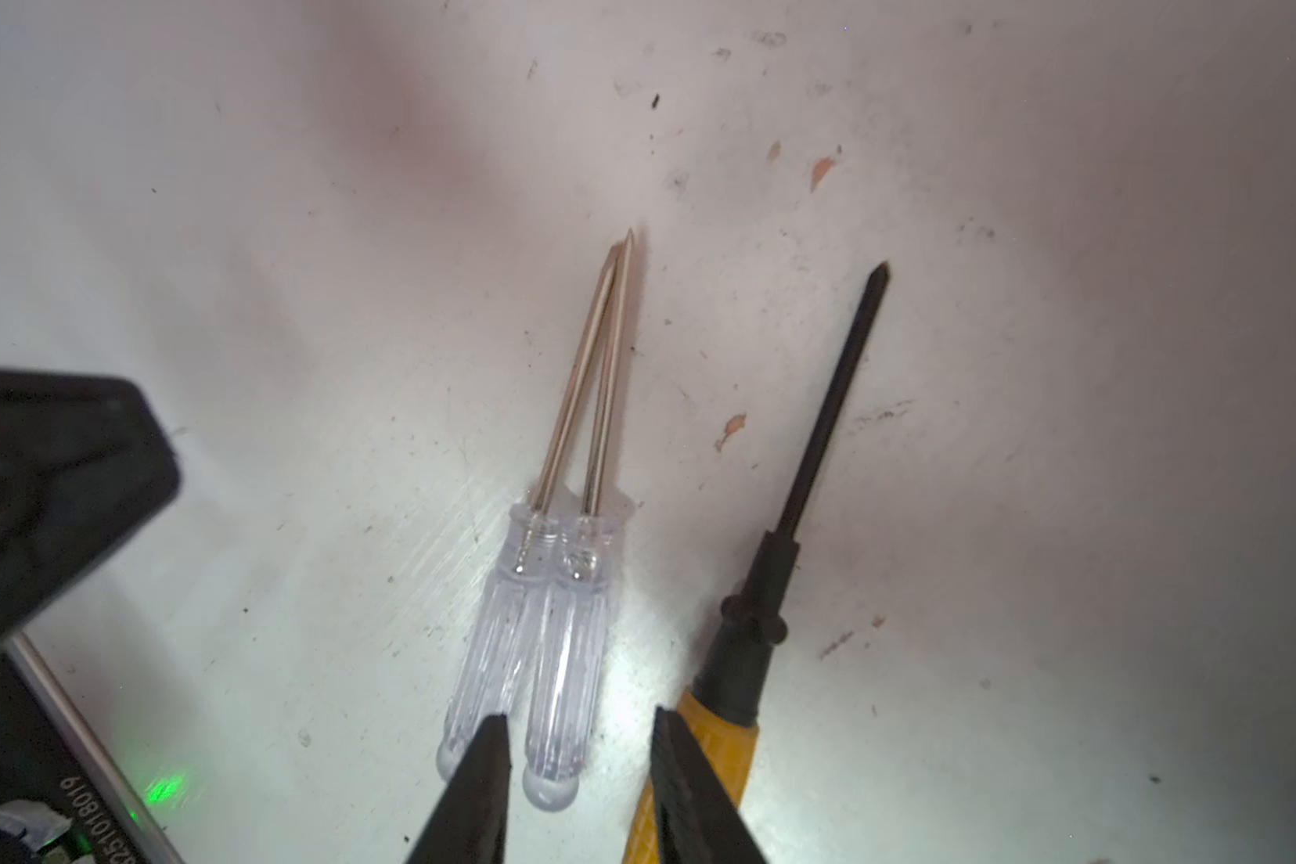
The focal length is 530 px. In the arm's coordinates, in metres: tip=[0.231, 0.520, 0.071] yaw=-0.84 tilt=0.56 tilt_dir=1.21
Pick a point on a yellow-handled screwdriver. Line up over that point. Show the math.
Yellow-handled screwdriver: pixel (719, 703)
Where the gripper would land: (620, 641)
Gap right in the picture ~ 0.027 m
Gap up in the picture ~ -0.007 m
Picture right, in the arm's axes = (cos(yaw), sin(yaw)) = (cos(-0.84), sin(-0.84)) = (0.667, -0.745)
Picture up, in the arm's axes = (-sin(yaw), cos(yaw)) = (0.745, 0.667)
Move = gap right * picture right + gap up * picture up = 0.027 * (0.667, -0.745) + (-0.007) * (0.745, 0.667) = (0.013, -0.025) m
Target = tip + move = (0.231, 0.520) + (0.013, -0.025) = (0.244, 0.495) m
Distance to move = sqrt(0.013**2 + (-0.025)**2) = 0.028 m
Lined up already (within 0.02 m)? 0.028 >= 0.02, so no
